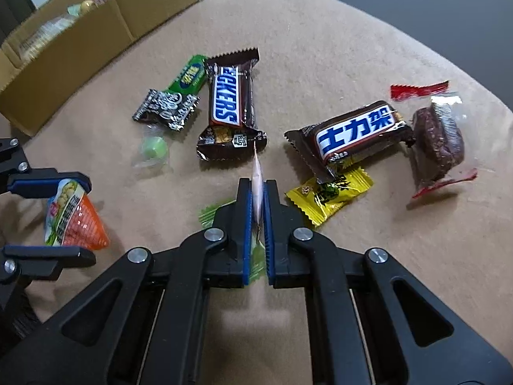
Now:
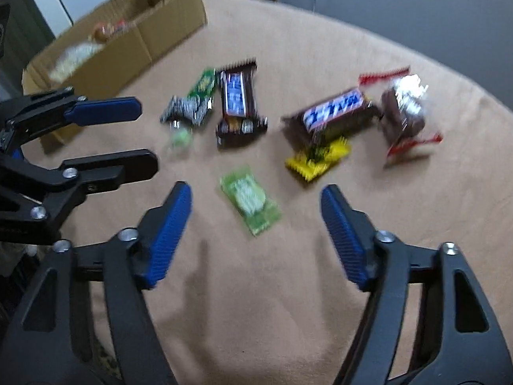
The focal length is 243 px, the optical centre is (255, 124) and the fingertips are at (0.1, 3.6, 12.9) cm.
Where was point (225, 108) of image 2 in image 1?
[212, 112]
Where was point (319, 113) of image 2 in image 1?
[338, 134]
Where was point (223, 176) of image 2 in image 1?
[203, 205]
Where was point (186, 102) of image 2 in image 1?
[165, 99]
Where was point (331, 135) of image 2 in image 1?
[350, 164]
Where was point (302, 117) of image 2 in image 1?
[315, 135]
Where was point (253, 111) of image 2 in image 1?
[248, 118]
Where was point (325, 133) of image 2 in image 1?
[343, 161]
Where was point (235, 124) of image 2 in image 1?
[224, 134]
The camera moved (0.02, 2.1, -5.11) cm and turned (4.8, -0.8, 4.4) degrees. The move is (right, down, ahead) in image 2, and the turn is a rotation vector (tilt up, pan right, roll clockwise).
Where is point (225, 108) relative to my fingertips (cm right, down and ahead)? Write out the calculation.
Same point in image 1: (212, 112)
Lens distortion: small
Corrected for the turn = (212, 112) rotated by (-4.8, 0.8, -4.4) degrees = (215, 136)
Shift in y = 136 − 108 = 28 px
Pixels from centre = 136 − 124 = 12 px
Depth = (focal length × move down − pixels from centre × move ahead) / shift = (243 × 2.1 − 12 × (-5.11)) / 28 = (510.3 − (-61.32)) / 28 = 571.62 / 28 = 20.4 cm
Right of the camera = (x − centre x) × depth / focal length = (225 − 255) × 20.4 / 243 = -2.5 cm
Down from the camera = (y − centre y) × depth / focal length = (108 − 124) × 20.4 / 243 = -1.3 cm
From the fingertips = (right, down, depth) − fingertips = (-2.5, -1.3, 20.4) − (0.1, 3.6, 12.9) = (-2.6, -4.9, 7.5) cm
Between the fingers? no
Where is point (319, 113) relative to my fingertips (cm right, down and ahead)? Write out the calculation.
Same point in image 1: (338, 134)
Lens distortion: small
Corrected for the turn = (338, 134) rotated by (-4.8, 0.8, -4.4) degrees = (344, 148)
Shift in y = 148 − 113 = 35 px
Pixels from centre = 148 − 124 = 24 px
Depth = (focal length × move down − pixels from centre × move ahead) / shift = (243 × 2.1 − 24 × (-5.11)) / 35 = (510.3 − (-122.64)) / 35 = 632.94 / 35 = 18.1 cm
Right of the camera = (x − centre x) × depth / focal length = (319 − 255) × 18.1 / 243 = 4.8 cm
Down from the camera = (y − centre y) × depth / focal length = (113 − 124) × 18.1 / 243 = -0.8 cm
From the fingertips = (right, down, depth) − fingertips = (4.8, -0.8, 18.1) − (0.1, 3.6, 12.9) = (4.7, -4.4, 5.2) cm
Between the fingers? no
